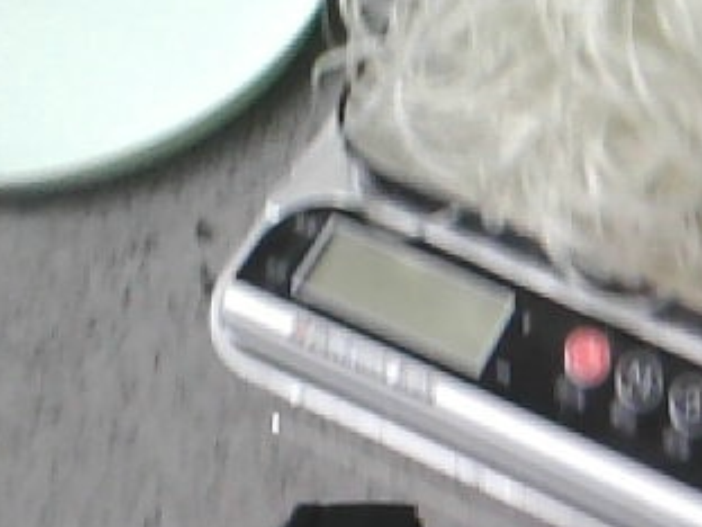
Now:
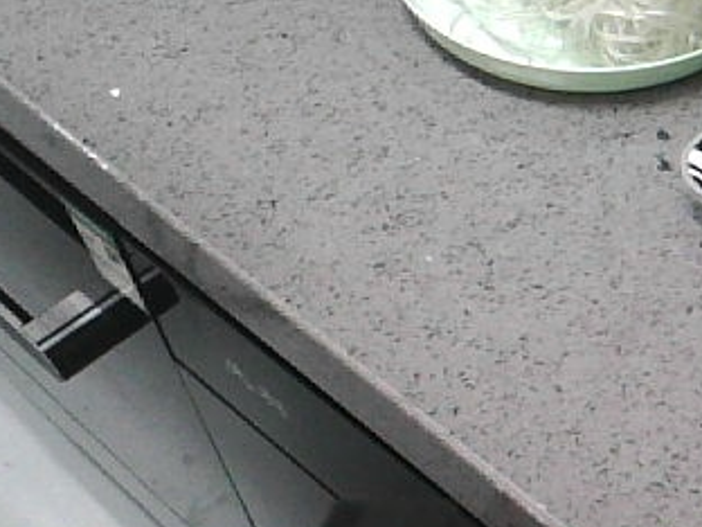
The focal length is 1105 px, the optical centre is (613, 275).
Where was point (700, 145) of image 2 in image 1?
[241, 272]
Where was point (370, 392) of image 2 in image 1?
out of view
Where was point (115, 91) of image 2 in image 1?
out of view
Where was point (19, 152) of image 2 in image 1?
out of view
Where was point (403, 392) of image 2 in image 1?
out of view
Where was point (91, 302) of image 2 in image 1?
out of view
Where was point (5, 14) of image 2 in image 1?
out of view
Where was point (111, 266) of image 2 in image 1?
out of view
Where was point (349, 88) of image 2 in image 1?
out of view
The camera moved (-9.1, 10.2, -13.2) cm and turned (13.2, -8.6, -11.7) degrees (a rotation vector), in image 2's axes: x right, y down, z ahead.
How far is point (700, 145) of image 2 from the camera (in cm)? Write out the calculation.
Match in image 1: (241, 272)
Lens distortion: small
Corrected for the turn = (241, 272) rotated by (-13.2, 8.6, 11.7) degrees = (395, 466)
Shift in y = 466 - 145 = 321 px
Pixels from centre = 466 - 275 = 191 px
Depth = (focal length × move down - pixels from centre × move ahead) / shift = (1105 × 10.2 - 191 × (-13.2)) / 321 = (11271 - (-2521.2)) / 321 = 13792.2 / 321 = 43.0 cm
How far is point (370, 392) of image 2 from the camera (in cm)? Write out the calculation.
Match in image 1: out of view, so can't triangulate
Depth ≈ 38.0 cm
